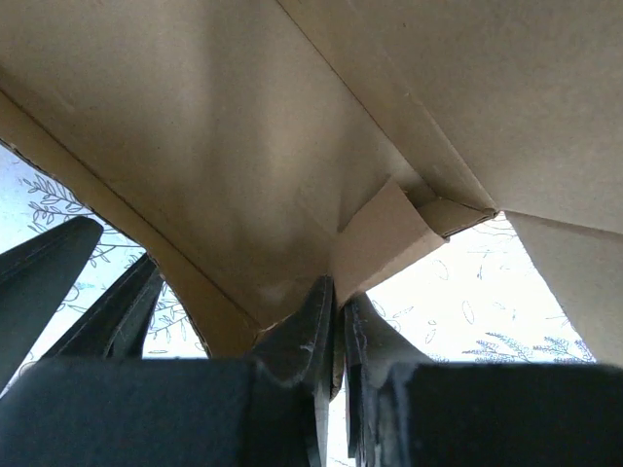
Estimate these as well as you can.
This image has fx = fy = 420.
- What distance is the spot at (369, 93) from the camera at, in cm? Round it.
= 14
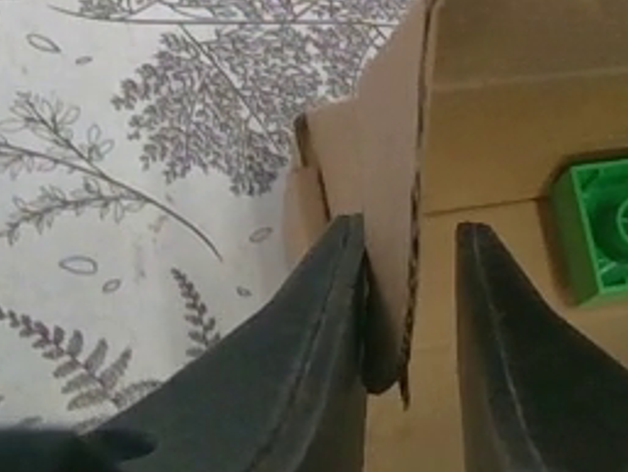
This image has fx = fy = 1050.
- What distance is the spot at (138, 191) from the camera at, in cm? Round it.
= 27
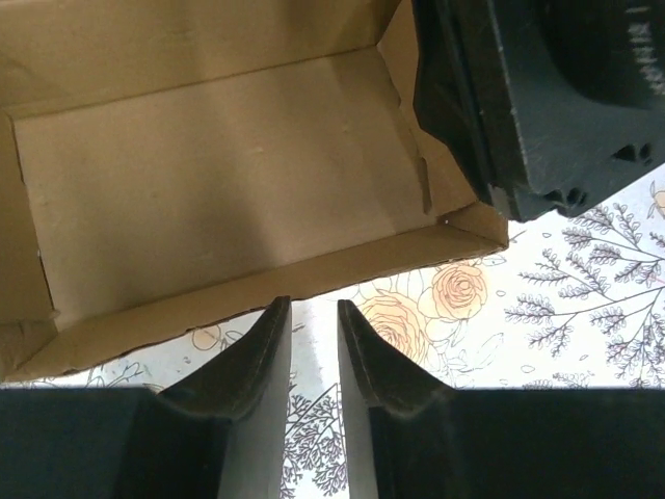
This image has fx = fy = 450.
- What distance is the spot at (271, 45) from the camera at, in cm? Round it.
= 19
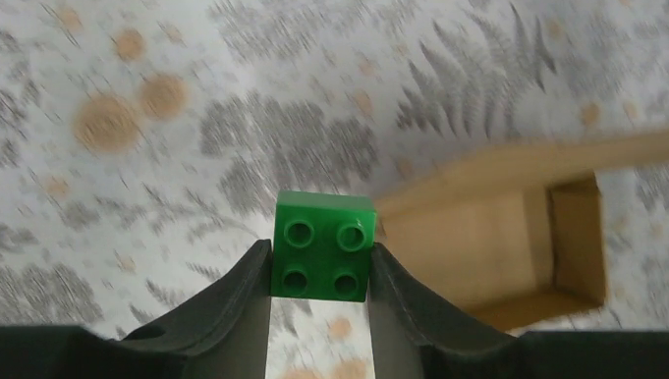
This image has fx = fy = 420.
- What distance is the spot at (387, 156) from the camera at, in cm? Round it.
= 33
